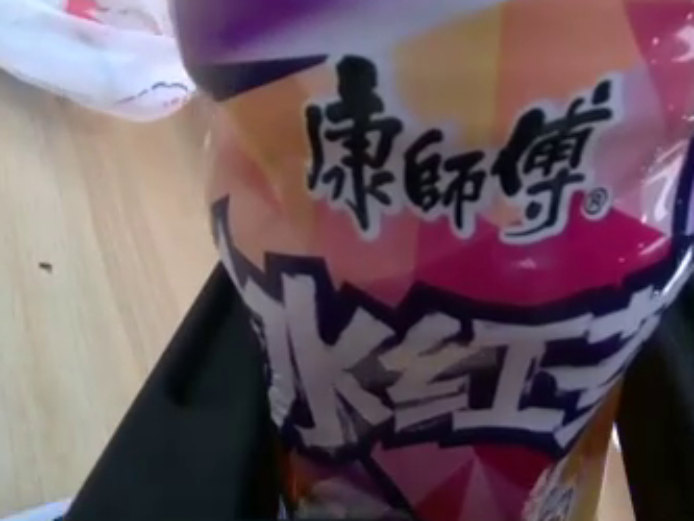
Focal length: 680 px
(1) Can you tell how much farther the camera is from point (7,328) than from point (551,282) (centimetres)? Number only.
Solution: 19.6
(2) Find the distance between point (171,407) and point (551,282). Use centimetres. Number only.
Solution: 4.5
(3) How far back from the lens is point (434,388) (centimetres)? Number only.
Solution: 7.4
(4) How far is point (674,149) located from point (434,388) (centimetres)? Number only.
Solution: 3.4
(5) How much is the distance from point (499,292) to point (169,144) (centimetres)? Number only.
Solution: 43.0
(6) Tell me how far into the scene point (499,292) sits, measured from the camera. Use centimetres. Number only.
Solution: 6.7
